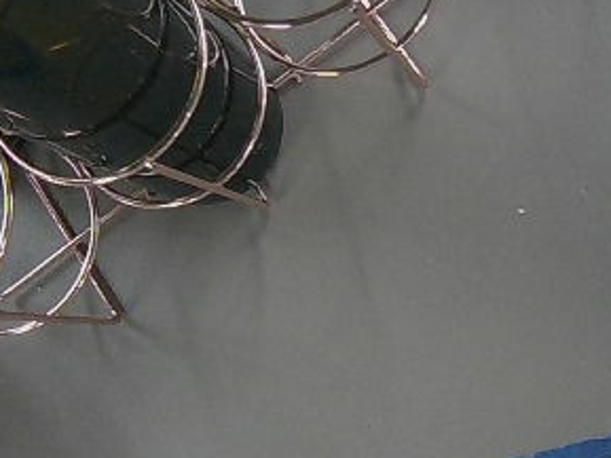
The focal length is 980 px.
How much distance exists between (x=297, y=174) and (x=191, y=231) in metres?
0.06

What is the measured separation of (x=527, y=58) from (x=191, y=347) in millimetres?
197

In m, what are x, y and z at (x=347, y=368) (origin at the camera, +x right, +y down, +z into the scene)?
(0.018, 0.061, 0.425)

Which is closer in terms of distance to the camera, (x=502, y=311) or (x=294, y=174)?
(x=502, y=311)

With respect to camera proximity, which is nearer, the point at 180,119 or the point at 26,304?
the point at 180,119

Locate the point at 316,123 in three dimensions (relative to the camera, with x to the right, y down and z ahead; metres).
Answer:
(0.005, -0.047, 0.443)

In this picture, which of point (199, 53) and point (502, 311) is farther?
point (502, 311)

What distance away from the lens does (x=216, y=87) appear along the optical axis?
378 mm

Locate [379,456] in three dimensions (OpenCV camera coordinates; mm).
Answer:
(32, 98, 417)

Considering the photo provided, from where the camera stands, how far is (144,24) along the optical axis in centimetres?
32.4

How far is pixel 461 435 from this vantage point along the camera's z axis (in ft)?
1.34

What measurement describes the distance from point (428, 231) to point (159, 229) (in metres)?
0.13

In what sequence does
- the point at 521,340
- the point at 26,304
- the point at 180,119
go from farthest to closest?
the point at 26,304, the point at 521,340, the point at 180,119

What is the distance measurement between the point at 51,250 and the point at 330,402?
0.15m

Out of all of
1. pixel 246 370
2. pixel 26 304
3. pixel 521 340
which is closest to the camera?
pixel 521 340

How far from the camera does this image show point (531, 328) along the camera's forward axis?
1.326 ft

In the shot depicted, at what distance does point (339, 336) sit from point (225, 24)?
140 millimetres

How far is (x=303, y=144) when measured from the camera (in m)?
0.44

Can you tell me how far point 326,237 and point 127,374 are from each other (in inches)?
4.41

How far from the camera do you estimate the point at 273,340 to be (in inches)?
17.19

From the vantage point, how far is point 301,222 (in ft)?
1.44

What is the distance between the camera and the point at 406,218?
42.6 centimetres

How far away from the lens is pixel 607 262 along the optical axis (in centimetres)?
39.8
